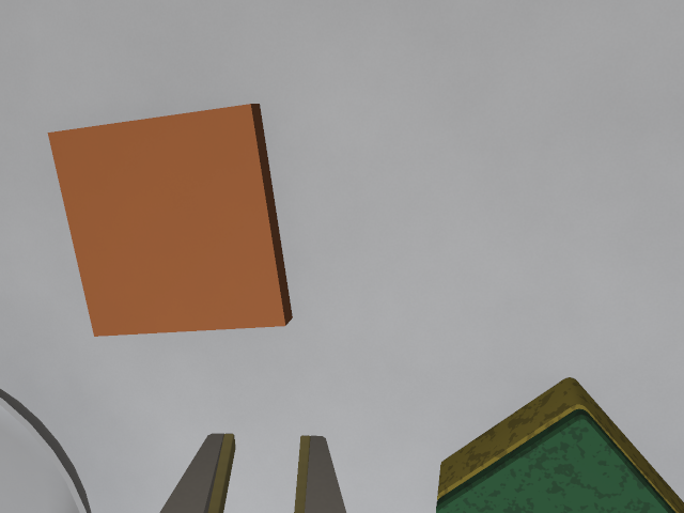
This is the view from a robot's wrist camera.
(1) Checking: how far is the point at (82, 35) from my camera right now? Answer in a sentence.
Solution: I'd say 23.3 centimeters.
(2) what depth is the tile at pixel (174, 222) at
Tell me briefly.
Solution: Depth: 23.3 centimeters.
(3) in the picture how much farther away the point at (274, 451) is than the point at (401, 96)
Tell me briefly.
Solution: 4.5 centimeters more distance.
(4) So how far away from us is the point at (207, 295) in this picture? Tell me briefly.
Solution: Looks like 23.7 centimeters.
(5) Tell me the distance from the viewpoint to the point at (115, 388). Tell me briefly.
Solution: Depth: 26.8 centimeters.
